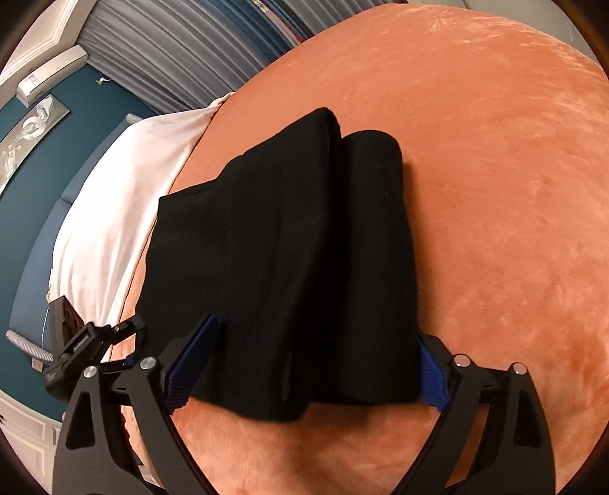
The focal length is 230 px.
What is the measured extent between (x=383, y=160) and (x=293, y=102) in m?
0.351

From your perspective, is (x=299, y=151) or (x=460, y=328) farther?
(x=299, y=151)

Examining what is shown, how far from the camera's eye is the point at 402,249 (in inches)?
3.88

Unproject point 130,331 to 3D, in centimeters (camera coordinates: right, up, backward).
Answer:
(-18.6, -8.8, -18.9)

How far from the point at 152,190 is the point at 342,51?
0.800 m

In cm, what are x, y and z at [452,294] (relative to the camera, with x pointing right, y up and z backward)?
(7.5, -2.2, -9.8)

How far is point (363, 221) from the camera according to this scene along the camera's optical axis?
106 millimetres

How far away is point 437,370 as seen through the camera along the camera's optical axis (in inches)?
2.64

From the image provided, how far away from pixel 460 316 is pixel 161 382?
0.131 meters

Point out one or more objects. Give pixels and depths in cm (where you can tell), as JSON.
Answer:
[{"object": "pants", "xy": [289, 259], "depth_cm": 11.0}, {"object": "teal wall", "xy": [76, 126]}]

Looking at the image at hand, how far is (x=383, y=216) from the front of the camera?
104 millimetres

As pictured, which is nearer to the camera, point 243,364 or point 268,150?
point 243,364

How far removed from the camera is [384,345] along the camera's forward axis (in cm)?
8.2

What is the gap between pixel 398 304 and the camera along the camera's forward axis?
89 millimetres

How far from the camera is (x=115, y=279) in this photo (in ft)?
1.959

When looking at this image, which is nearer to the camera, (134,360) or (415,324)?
(415,324)

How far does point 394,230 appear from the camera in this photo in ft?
0.332

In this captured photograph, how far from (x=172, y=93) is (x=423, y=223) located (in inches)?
97.13
